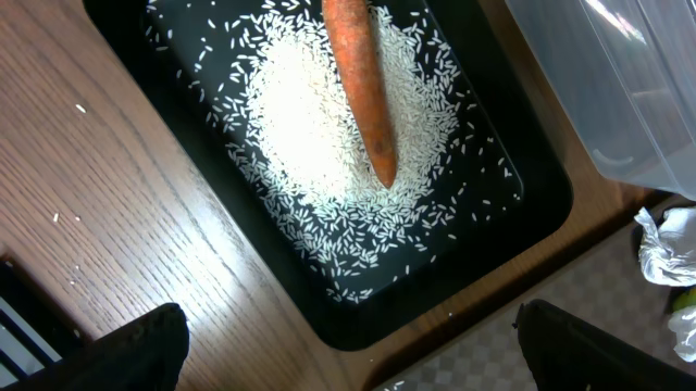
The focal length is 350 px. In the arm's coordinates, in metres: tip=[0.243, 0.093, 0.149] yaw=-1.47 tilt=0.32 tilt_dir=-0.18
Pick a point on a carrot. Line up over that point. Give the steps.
Carrot: pixel (356, 28)
Going straight down, the gripper lands at: (328, 211)
Gap right in the picture: about 0.015 m
Gap up in the picture: about 0.114 m
Picture right, in the arm's axes = (cos(yaw), sin(yaw)) = (cos(-1.47), sin(-1.47)) = (0.101, -0.995)
Picture up, in the arm's axes = (-sin(yaw), cos(yaw)) = (0.995, 0.101)
Move = gap right * picture right + gap up * picture up = 0.015 * (0.101, -0.995) + 0.114 * (0.995, 0.101) = (0.115, -0.003) m
New position = tip + move = (0.243, 0.093) + (0.115, -0.003) = (0.358, 0.090) m
Distance to move = sqrt(0.115^2 + (-0.003)^2) = 0.115 m
Lined up before moving (within 0.02 m)? 0.115 >= 0.02, so no
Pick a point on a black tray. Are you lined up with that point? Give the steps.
Black tray: pixel (349, 325)
Going straight down, the gripper lands at: (328, 211)
Gap right in the picture: about 0.015 m
Gap up in the picture: about -0.081 m
Picture right, in the arm's axes = (cos(yaw), sin(yaw)) = (cos(-1.47), sin(-1.47)) = (0.101, -0.995)
Picture up, in the arm's axes = (-sin(yaw), cos(yaw)) = (0.995, 0.101)
Move = gap right * picture right + gap up * picture up = 0.015 * (0.101, -0.995) + (-0.081) * (0.995, 0.101) = (-0.079, -0.023) m
New position = tip + move = (0.243, 0.093) + (-0.079, -0.023) = (0.164, 0.070) m
Distance to move = sqrt((-0.079)^2 + (-0.023)^2) = 0.082 m
Lined up (within 0.02 m)? 0.082 >= 0.02, so no
